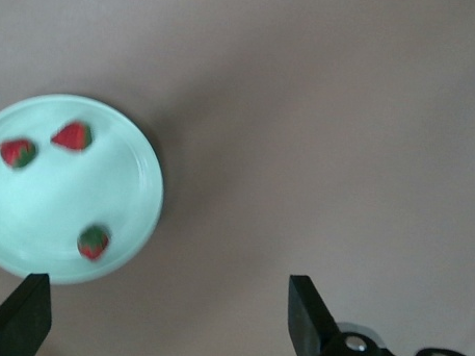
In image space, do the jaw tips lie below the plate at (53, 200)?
Yes.
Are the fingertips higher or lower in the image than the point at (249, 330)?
Higher.
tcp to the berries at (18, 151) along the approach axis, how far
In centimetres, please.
23 centimetres.
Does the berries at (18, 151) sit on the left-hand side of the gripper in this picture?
Yes.
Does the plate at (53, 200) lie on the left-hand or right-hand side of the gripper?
Left.
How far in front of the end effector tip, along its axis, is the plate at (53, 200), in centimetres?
24 centimetres.
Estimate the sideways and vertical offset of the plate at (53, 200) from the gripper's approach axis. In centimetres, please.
Left: 14 centimetres, down: 3 centimetres.
